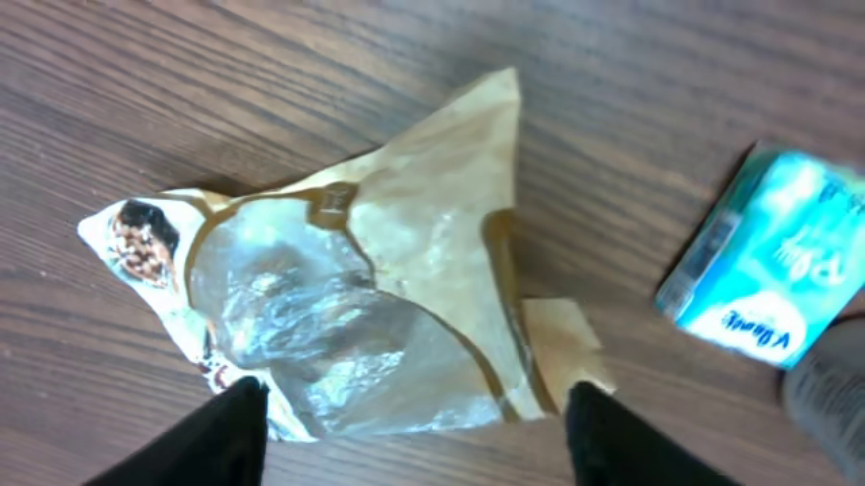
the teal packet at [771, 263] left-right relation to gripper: right
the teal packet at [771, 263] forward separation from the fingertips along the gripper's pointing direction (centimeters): 7
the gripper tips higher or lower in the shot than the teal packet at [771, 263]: lower
